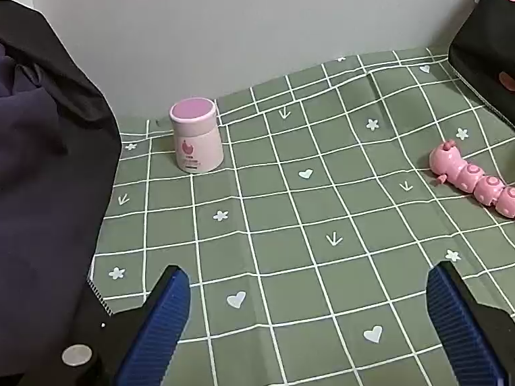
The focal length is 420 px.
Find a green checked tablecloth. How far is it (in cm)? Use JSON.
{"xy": [311, 279], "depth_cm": 32.9}
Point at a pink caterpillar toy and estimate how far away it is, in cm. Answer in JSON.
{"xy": [486, 188], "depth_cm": 39.4}
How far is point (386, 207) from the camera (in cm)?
39.6
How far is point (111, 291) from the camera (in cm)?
31.0
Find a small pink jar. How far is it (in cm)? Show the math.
Position in the image: (194, 135)
Opposite edges: (191, 97), (201, 173)
Size in pixels = √((201 − 191)² + (173 − 97)²) = 77 px
Actual size ≈ 8.2 cm
Depth = focal length × actual size ÷ size in pixels = 420 × 8.2 ÷ 77 = 44.7 cm
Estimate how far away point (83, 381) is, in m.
0.067
